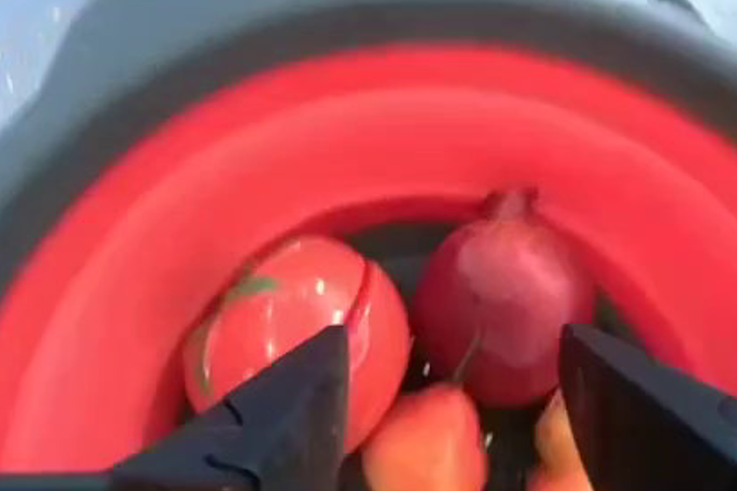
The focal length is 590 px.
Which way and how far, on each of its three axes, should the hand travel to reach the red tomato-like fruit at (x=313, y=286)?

Left by 33 millimetres, up by 2 millimetres, forward by 27 millimetres

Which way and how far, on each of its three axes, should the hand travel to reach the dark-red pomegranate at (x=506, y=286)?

Right by 12 millimetres, up by 1 millimetre, forward by 31 millimetres

